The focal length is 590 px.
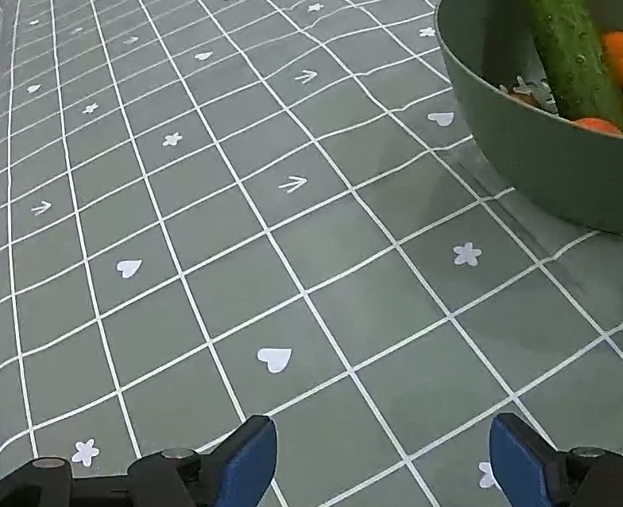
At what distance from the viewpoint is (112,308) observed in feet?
0.967

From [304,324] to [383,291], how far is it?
3.8cm

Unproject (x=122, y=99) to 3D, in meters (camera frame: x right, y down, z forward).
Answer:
(-0.147, -0.119, 0.432)

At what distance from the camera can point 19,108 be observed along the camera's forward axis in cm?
46.9

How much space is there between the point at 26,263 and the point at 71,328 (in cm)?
7.1

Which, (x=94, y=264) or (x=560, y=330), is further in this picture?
(x=94, y=264)

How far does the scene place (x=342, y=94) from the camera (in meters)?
0.370

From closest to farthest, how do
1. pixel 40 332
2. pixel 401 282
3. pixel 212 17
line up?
pixel 401 282, pixel 40 332, pixel 212 17

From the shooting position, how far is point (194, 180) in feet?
1.140

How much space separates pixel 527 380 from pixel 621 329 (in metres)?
0.049

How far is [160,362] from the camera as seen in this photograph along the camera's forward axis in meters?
0.267

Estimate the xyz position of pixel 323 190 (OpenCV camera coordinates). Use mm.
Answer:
(6, -33, 315)

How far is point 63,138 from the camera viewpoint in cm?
41.4

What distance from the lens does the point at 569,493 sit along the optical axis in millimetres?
88

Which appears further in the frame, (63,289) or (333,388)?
(63,289)

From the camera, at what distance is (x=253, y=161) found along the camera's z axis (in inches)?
13.62

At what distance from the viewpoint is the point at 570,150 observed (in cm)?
20.9

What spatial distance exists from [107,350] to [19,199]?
0.167 meters

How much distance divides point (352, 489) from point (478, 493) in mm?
47

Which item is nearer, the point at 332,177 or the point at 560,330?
the point at 560,330

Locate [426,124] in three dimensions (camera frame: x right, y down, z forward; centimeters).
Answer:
(6.6, -7.6, 33.7)

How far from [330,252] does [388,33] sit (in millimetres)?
209

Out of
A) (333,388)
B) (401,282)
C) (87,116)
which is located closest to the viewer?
(333,388)
